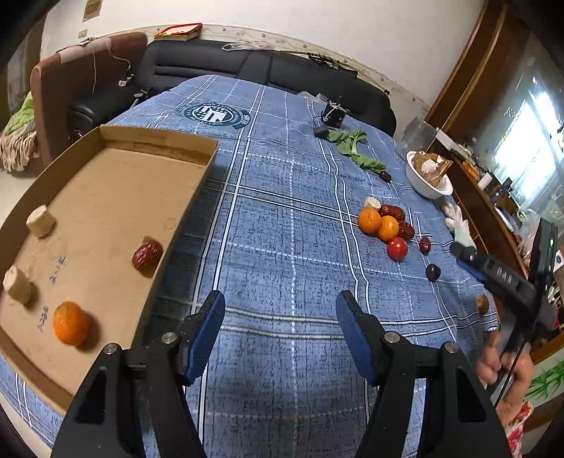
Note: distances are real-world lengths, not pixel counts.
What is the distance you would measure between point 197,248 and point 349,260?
0.17 metres

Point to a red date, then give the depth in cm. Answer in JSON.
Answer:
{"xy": [147, 253], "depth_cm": 14.6}

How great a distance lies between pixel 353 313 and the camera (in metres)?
0.09

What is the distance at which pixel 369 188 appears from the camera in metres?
0.35

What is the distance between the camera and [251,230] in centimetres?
22.5

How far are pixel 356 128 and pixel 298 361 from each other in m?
0.62

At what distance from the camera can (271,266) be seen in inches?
8.05

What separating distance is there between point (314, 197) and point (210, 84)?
0.48 metres

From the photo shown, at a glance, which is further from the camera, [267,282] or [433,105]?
[433,105]

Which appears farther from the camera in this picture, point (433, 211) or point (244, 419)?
point (433, 211)

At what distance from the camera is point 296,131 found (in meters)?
0.41

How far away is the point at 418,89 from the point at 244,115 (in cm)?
157.1

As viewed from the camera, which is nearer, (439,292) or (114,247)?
(114,247)

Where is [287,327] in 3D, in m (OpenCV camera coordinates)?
(0.006, 0.076, 0.173)

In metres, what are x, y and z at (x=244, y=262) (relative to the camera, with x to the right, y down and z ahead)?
(-0.034, 0.023, 0.199)

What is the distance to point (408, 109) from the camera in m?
1.24

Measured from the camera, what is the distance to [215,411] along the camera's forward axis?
0.11 meters

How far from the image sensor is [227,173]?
27.0 cm

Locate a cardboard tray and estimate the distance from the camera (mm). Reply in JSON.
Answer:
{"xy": [169, 138], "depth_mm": 234}
